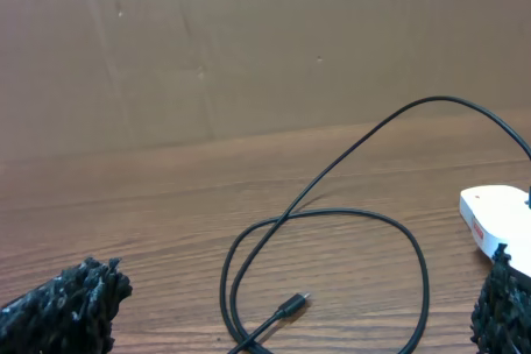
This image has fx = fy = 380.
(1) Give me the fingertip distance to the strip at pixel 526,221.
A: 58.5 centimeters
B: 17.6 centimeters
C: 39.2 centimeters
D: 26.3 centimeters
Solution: D: 26.3 centimeters
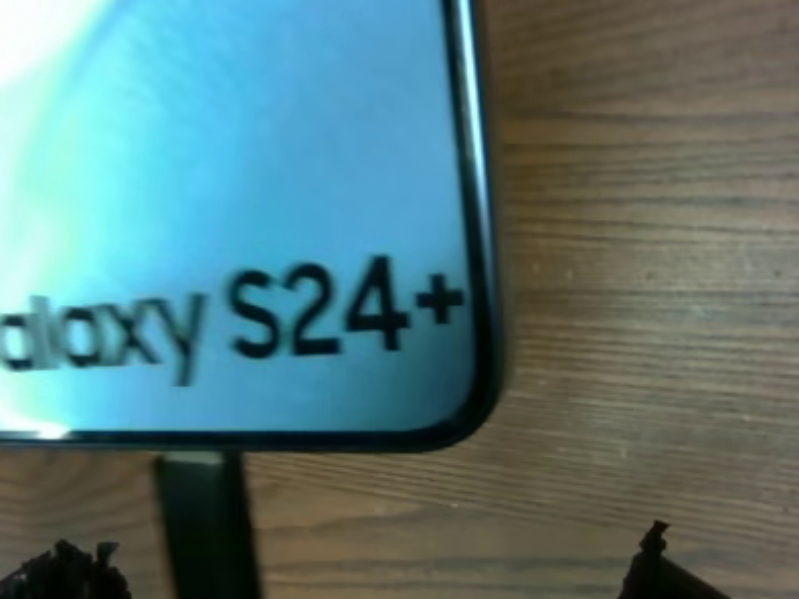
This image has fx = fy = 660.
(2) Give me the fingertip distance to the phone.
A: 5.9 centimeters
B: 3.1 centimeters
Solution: A: 5.9 centimeters
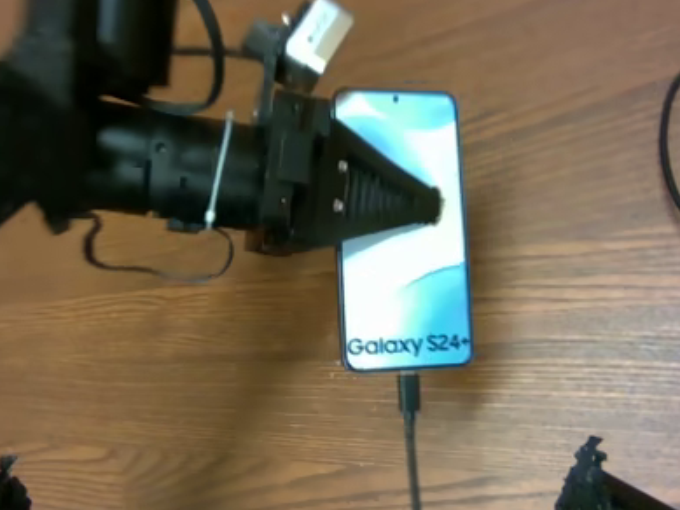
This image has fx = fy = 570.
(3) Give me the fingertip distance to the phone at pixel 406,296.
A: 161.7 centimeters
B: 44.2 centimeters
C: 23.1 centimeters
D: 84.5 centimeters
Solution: C: 23.1 centimeters
